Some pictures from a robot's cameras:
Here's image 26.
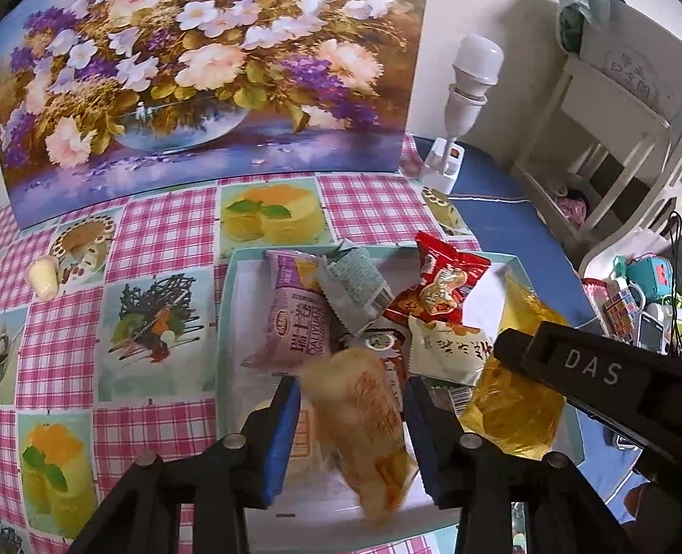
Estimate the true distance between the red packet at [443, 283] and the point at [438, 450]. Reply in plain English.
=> approx 17.0 centimeters
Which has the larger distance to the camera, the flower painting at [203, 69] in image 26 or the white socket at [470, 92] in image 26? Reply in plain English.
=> The flower painting, it's more distant.
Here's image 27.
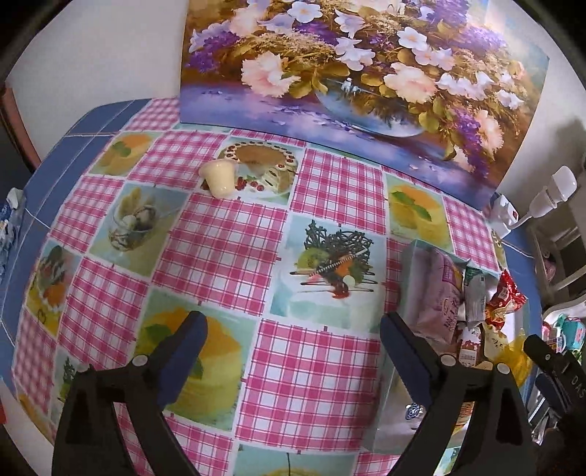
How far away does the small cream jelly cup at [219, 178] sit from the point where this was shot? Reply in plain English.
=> 23.0 centimeters, roughly.
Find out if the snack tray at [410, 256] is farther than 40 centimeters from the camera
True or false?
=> false
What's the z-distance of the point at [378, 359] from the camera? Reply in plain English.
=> I'd estimate 19.3 centimeters.
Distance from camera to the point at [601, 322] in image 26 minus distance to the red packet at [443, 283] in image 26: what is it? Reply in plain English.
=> It's 8.4 centimeters farther away.
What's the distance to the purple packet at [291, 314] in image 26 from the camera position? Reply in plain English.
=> About 20.2 centimeters from the camera.
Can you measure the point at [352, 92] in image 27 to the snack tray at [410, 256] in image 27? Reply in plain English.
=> I get 23.1 centimeters.
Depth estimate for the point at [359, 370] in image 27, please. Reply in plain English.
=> 18.7 centimeters or so.
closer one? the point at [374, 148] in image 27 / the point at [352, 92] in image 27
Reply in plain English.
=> Closer: the point at [352, 92] in image 27
